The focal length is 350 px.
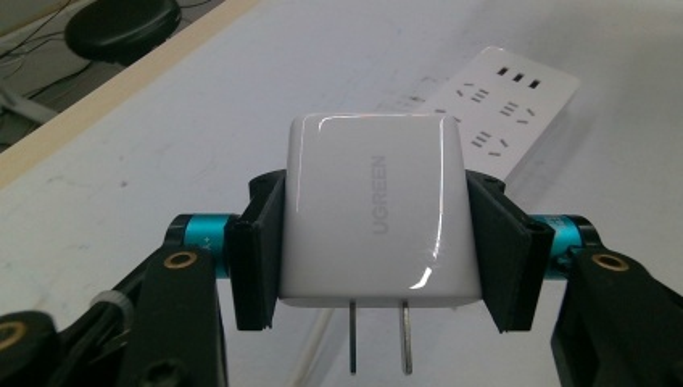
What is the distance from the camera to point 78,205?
0.924ft

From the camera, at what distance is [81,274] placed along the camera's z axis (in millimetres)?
245

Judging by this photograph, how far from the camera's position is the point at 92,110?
370mm

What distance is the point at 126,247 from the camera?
25.5cm

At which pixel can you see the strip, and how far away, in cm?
[498,110], 27.2 cm

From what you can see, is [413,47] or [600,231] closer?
[600,231]

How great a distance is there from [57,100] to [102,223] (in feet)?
5.341

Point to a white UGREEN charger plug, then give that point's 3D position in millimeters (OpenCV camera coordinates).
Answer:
(374,210), at (8, 4, 81)

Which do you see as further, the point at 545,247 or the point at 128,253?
the point at 128,253

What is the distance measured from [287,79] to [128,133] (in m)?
0.161

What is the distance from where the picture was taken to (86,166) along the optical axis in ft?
1.008

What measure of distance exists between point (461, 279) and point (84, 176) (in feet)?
1.103

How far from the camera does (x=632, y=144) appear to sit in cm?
28.2

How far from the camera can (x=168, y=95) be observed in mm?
358

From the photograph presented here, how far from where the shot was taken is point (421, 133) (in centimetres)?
8.8

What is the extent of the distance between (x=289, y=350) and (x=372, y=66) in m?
0.281

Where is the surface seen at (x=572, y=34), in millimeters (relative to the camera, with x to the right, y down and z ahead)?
(251, -173, 376)

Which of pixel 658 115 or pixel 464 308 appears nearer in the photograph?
pixel 464 308

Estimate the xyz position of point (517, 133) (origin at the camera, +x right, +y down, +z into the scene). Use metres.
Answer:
(0.130, -0.045, 0.257)
